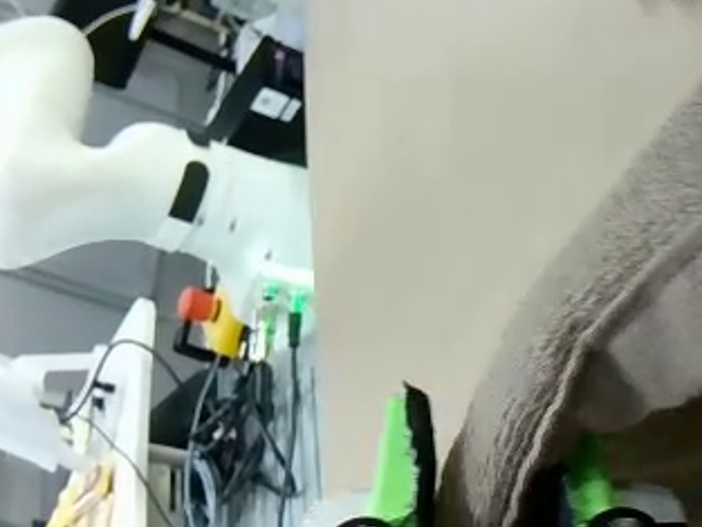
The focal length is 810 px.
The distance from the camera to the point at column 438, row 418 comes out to 38.8cm.
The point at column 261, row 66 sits 219.8cm from the camera.
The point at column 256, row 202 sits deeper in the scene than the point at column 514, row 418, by 64.4cm.
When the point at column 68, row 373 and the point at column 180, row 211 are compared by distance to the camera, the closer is the point at column 180, row 211.
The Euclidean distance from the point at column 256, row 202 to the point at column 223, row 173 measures 4.4cm.
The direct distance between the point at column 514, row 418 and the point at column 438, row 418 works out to 27.6cm.
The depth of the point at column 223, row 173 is 74.1cm.
